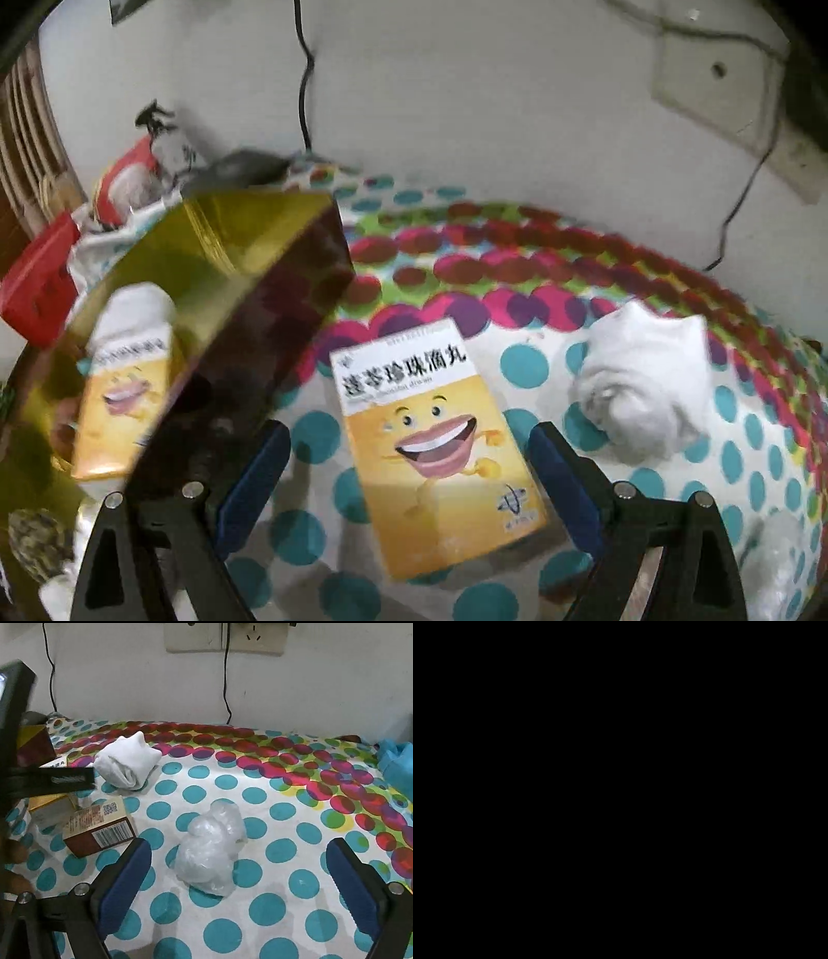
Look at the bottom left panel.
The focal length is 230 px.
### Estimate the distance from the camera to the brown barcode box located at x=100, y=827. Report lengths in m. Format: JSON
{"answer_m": 0.170}

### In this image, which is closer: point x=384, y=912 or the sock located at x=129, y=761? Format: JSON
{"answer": "point x=384, y=912"}

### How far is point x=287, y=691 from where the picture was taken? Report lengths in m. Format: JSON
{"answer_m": 0.288}

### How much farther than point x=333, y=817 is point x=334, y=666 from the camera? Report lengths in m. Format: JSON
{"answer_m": 0.052}

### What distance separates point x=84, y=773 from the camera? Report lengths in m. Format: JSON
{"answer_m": 0.175}

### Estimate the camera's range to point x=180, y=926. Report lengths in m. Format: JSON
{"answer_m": 0.134}

